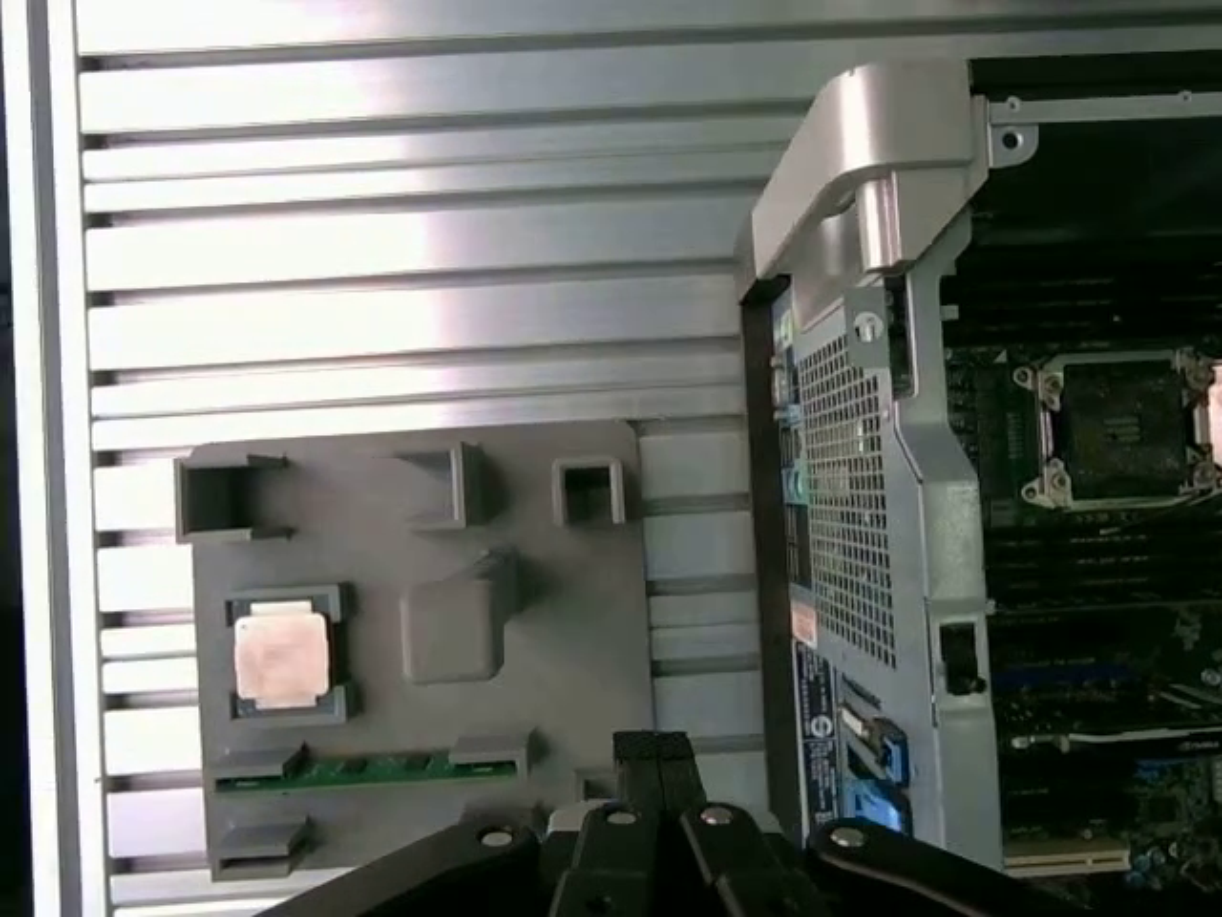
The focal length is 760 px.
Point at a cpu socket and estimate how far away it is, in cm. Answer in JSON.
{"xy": [1121, 428], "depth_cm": 35.9}
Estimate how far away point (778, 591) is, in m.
0.36
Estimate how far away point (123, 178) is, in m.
0.38
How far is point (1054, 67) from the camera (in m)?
0.21
